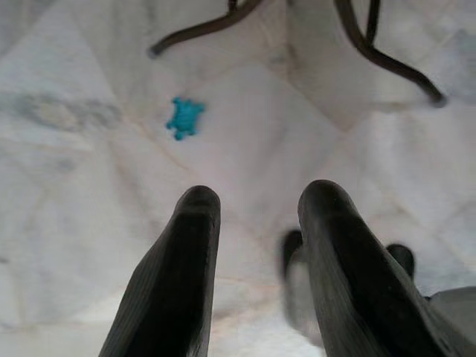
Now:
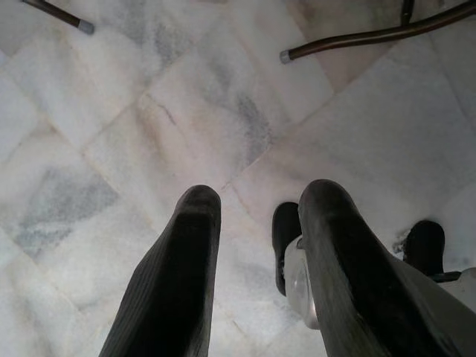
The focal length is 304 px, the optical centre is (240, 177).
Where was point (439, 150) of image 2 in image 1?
out of view
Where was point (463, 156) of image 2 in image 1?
out of view
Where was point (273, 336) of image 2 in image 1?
out of view
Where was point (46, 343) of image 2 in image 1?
out of view
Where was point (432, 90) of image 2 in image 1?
out of view
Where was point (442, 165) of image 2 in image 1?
out of view
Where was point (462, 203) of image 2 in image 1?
out of view
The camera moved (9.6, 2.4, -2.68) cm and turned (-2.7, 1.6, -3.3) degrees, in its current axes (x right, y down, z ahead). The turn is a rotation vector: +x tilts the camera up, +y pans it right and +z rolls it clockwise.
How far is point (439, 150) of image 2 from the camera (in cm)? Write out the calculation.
Match in image 1: out of view, so can't triangulate
Depth by eye ≈ 62.4 cm
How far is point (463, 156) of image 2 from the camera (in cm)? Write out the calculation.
Match in image 1: out of view, so can't triangulate
Depth by eye ≈ 62.0 cm
